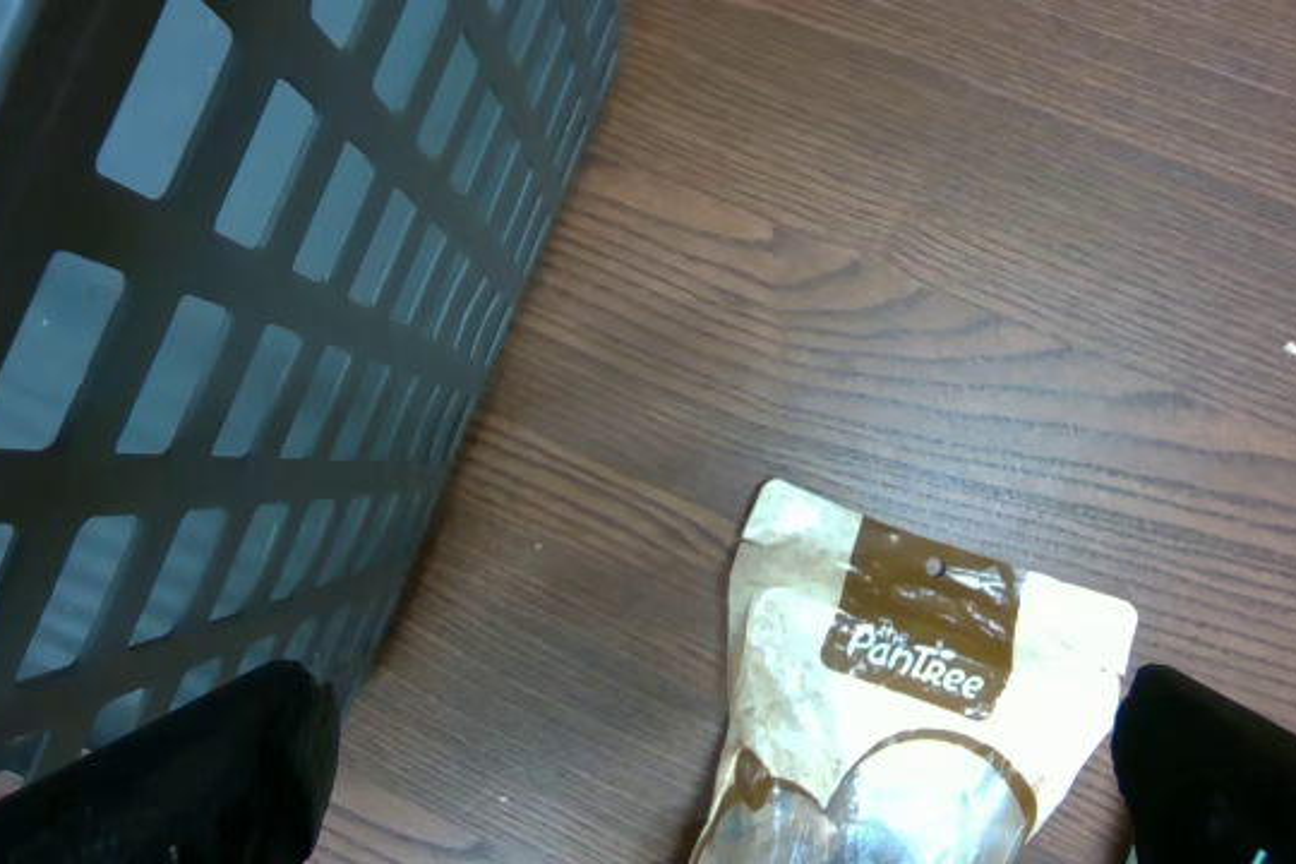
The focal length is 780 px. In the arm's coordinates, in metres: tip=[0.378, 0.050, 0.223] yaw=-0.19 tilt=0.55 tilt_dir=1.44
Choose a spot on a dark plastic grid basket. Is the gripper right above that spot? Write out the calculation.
Dark plastic grid basket: at (241, 226)
Going straight down, the gripper lands at: (714, 570)
Gap right in the image ≈ -0.078 m
Gap up in the image ≈ 0.072 m
Image right, in the arm's axes = (cos(yaw), sin(yaw)) = (cos(-0.19), sin(-0.19)) = (0.982, -0.189)
Image up, in the arm's axes = (-sin(yaw), cos(yaw)) = (0.189, 0.982)
Move = gap right × image right + gap up × image up = -0.078 × (0.982, -0.189) + 0.072 × (0.189, 0.982) = (-0.063, 0.085) m
New position = tip + move = (0.378, 0.050) + (-0.063, 0.085) = (0.315, 0.135) m
Distance to move = √((-0.063)² + 0.085²) = 0.106 m
Lined up (within 0.02 m)? 0.106 ≥ 0.02, so no
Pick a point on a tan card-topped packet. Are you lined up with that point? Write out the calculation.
Tan card-topped packet: at (927, 663)
Going straight down, the gripper lands at: (714, 570)
Gap right in the image ≈ 0.083 m
Gap up in the image ≈ -0.033 m
Image right, in the arm's axes = (cos(yaw), sin(yaw)) = (cos(-0.19), sin(-0.19)) = (0.982, -0.189)
Image up, in the arm's axes = (-sin(yaw), cos(yaw)) = (0.189, 0.982)
Move = gap right × image right + gap up × image up = 0.083 × (0.982, -0.189) + (-0.033) × (0.189, 0.982) = (0.075, -0.048) m
New position = tip + move = (0.378, 0.050) + (0.075, -0.048) = (0.453, 0.002) m
Distance to move = √(0.075² + (-0.048)²) = 0.089 m
Lined up (within 0.02 m)? 0.089 ≥ 0.02, so no
